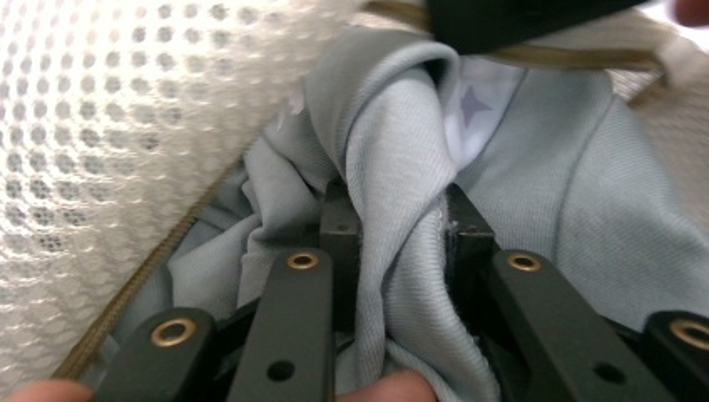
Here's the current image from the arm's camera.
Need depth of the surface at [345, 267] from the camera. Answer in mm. 76 millimetres
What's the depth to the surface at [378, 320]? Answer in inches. 3.0 inches
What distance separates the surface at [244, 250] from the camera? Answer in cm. 10.7 centimetres
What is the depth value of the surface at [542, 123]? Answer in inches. 4.4 inches
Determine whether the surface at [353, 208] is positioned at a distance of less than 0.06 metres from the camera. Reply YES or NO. NO
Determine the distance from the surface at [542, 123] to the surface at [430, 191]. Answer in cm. 6.1 centimetres
